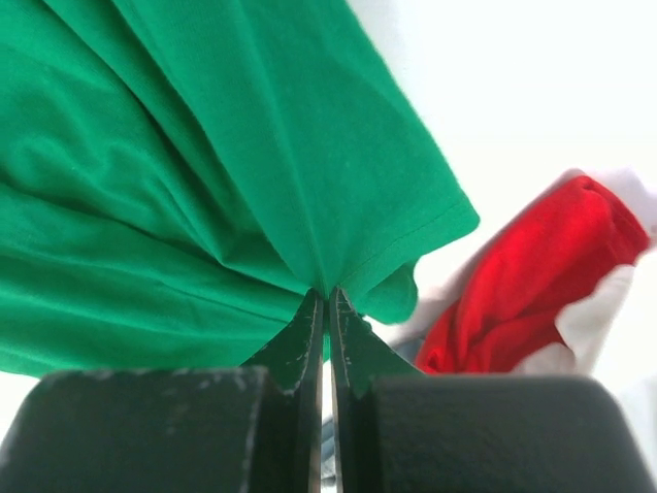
Depth-wise, the spot at pixel <636, 295> or the spot at pixel <122, 372>: which comes first?
A: the spot at pixel <636, 295> B: the spot at pixel <122, 372>
B
Tell me which of the spot at pixel <76, 137> and the spot at pixel <201, 196> sits nearer to the lens.
A: the spot at pixel <76, 137> B: the spot at pixel <201, 196>
A
Camera-to-spot at pixel <260, 231> range?
A: 344 millimetres B: 182 millimetres
B
how far away is the spot at pixel <260, 231> from the spot at pixel <76, 137>
A: 78 millimetres B: 162 millimetres C: 701 millimetres D: 337 millimetres
A
The spot at pixel <239, 319> and the spot at pixel <418, 269>: which is further from the camera?
A: the spot at pixel <418, 269> B: the spot at pixel <239, 319>
A
How far is the spot at pixel <201, 196> away from the spot at pixel <239, 319>?
A: 114 millimetres B: 64 millimetres
B
What's the length of the vector from the spot at pixel <636, 295> to the spot at pixel <122, 372>?
A: 50 millimetres B: 205 millimetres C: 415 millimetres D: 102 millimetres
B
